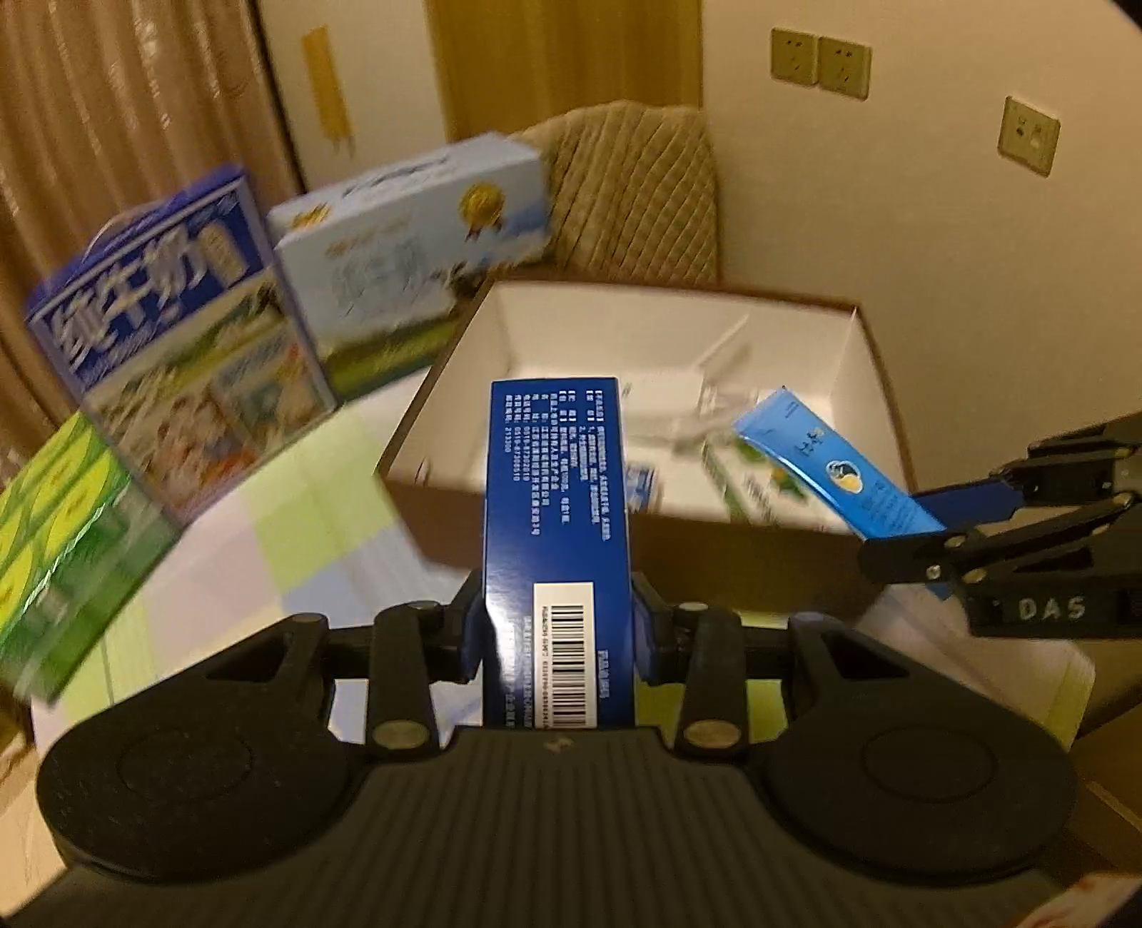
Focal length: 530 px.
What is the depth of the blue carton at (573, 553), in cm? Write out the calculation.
True size ≈ 3.7 cm
Edges: (484, 553), (627, 553)
Size in pixels = 627 − 484 = 143 px
Distance from the camera = focal length × true size ÷ size in pixels = 530 × 3.7 ÷ 143 = 13.7 cm
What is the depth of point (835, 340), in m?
0.428
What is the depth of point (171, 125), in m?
0.806
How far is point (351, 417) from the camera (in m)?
0.528
